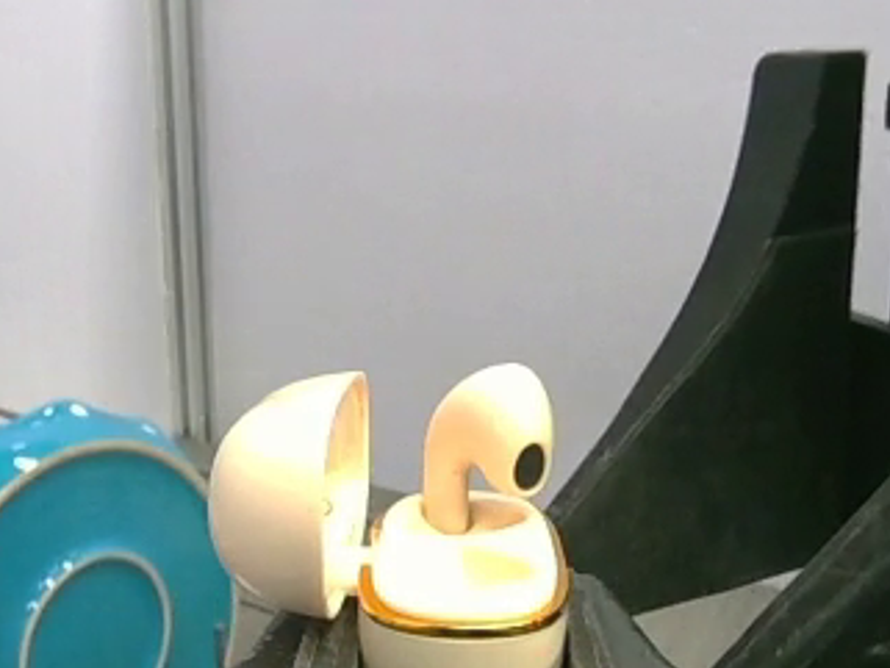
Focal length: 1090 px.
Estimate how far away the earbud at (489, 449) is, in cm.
13.2
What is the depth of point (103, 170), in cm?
89.2
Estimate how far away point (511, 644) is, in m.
0.108
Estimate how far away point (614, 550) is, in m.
0.198
